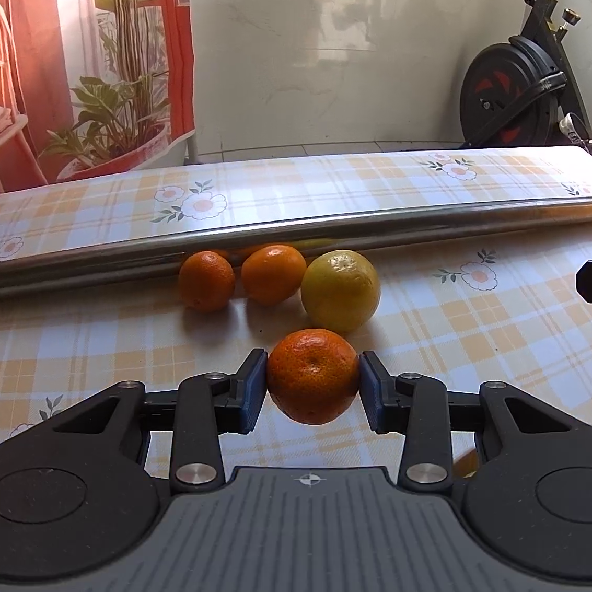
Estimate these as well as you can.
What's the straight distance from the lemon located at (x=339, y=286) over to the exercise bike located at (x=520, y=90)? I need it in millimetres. 1177
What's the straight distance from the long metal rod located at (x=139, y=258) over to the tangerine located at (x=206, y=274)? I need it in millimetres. 54
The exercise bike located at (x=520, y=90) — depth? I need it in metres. 1.019
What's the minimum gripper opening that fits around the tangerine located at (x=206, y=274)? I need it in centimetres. 3.5
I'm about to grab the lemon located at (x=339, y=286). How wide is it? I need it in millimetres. 45
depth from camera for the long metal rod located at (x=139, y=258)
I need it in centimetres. 23.9
